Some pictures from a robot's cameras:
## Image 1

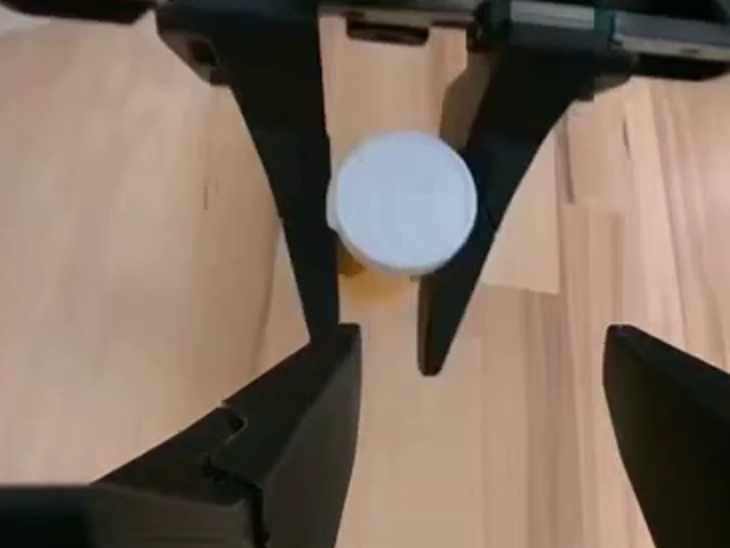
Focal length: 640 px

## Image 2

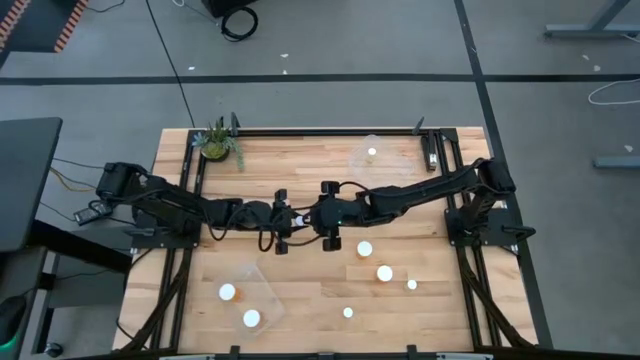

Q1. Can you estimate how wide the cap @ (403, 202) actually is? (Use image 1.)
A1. 2.7 cm.

